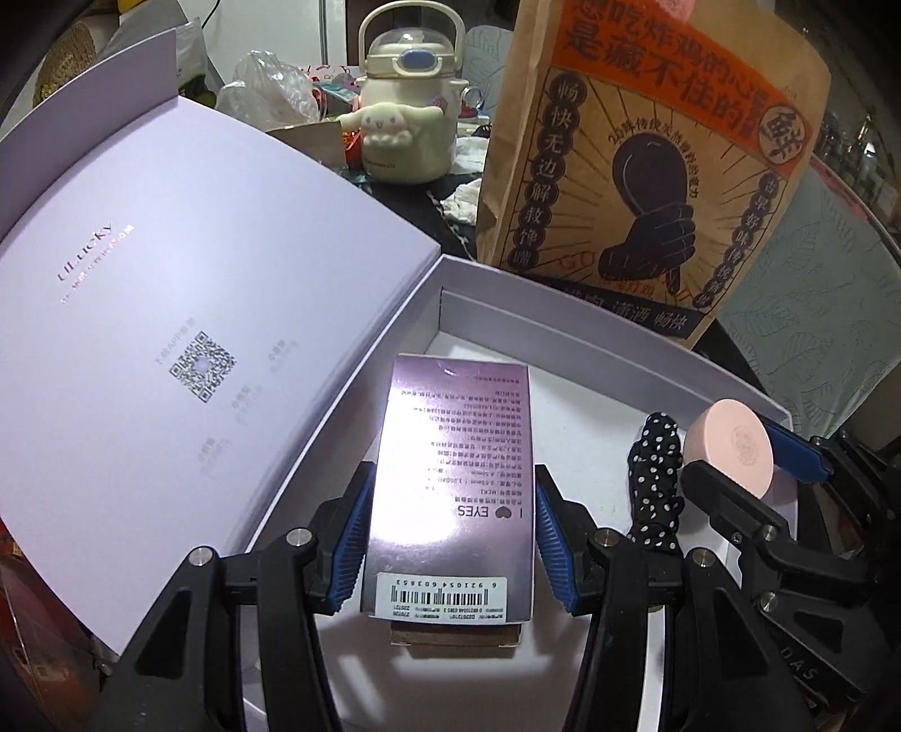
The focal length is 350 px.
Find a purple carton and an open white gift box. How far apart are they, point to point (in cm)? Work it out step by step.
Purple carton: at (451, 479), depth ≈ 10.3 cm
Open white gift box: at (614, 361), depth ≈ 16.5 cm
Gap in the image plane ≈ 9.4 cm
Depth gap = 16.5 - 10.3 = 6.2 cm
Distance = √(gap in the image plane² + depth gap²) = √(9.4² + 6.2²) = 11.3 cm
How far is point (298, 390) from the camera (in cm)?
10.9
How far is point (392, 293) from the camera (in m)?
0.138
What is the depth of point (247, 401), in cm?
9.9
